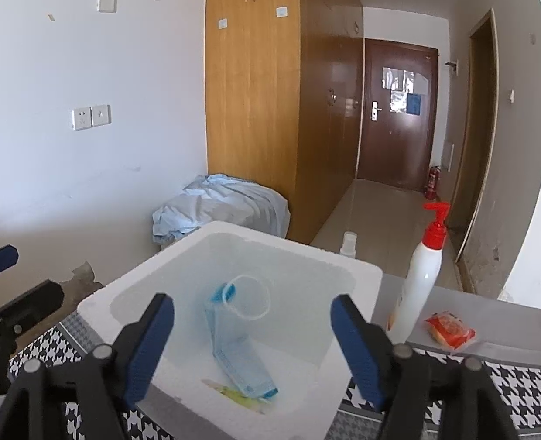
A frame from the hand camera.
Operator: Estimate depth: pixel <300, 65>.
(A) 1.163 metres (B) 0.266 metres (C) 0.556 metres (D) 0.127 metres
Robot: (A)
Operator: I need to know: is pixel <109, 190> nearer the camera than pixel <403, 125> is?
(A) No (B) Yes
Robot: (B)
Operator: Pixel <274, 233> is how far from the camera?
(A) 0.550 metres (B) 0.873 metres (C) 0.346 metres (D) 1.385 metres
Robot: (D)
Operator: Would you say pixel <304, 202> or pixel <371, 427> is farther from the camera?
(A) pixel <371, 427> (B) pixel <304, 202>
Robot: (B)
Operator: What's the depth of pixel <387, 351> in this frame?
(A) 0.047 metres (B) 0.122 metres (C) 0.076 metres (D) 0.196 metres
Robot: (C)
